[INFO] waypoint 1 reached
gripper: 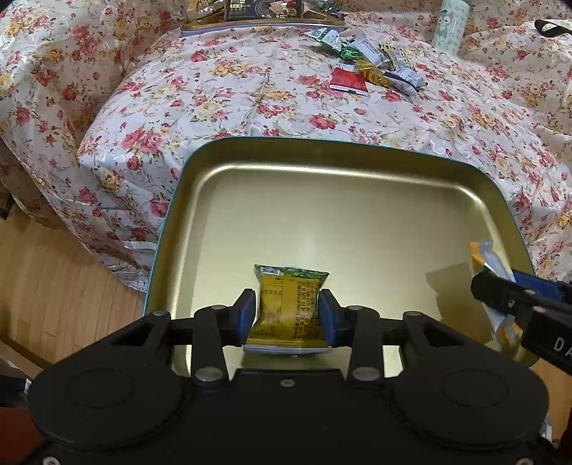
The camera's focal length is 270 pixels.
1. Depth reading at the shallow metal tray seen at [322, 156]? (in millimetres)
235 millimetres
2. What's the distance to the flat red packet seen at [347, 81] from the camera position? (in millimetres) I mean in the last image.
284 millimetres
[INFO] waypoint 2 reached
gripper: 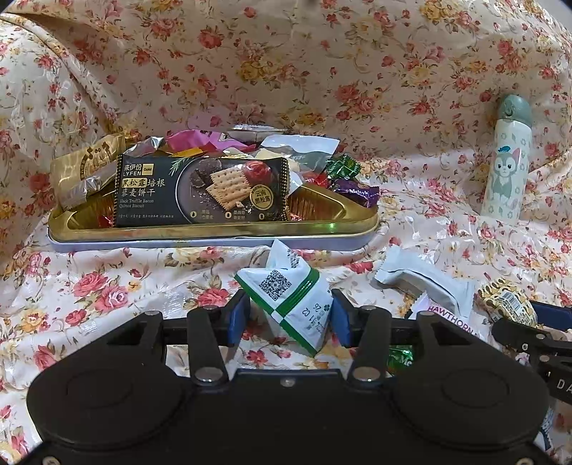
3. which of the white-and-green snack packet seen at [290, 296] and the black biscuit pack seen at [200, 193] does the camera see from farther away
The black biscuit pack
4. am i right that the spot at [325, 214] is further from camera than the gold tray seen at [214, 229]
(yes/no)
Yes
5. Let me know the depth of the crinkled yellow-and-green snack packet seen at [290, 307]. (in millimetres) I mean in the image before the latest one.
151 millimetres
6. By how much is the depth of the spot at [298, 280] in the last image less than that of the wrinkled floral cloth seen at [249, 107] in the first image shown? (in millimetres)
132 millimetres
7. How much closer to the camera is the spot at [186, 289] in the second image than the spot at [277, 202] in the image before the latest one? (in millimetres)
58 millimetres
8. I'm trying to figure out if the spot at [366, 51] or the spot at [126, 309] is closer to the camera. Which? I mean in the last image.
The spot at [126, 309]
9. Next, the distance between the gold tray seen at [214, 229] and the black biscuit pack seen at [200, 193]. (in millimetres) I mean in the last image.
29 millimetres
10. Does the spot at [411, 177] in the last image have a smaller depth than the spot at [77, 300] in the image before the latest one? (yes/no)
Yes
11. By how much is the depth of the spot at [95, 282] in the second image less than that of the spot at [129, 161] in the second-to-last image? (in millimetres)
77 millimetres
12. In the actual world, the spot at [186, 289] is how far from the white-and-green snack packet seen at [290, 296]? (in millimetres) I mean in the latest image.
80 millimetres
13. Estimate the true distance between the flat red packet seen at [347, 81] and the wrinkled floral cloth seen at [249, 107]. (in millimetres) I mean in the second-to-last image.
126 millimetres
